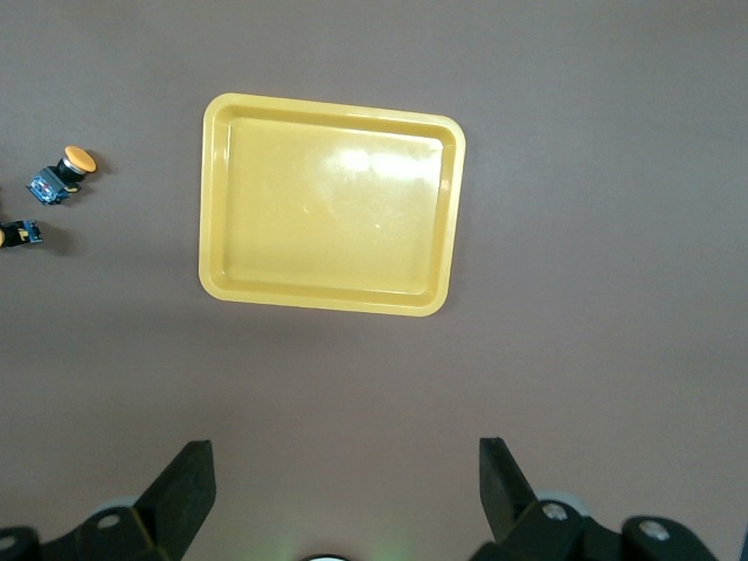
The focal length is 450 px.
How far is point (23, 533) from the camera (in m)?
0.099
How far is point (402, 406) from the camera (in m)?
0.668
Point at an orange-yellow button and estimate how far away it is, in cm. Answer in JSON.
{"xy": [76, 158], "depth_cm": 56.2}
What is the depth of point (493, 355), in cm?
66.0
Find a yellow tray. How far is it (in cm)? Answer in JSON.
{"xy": [333, 304], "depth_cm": 61.3}
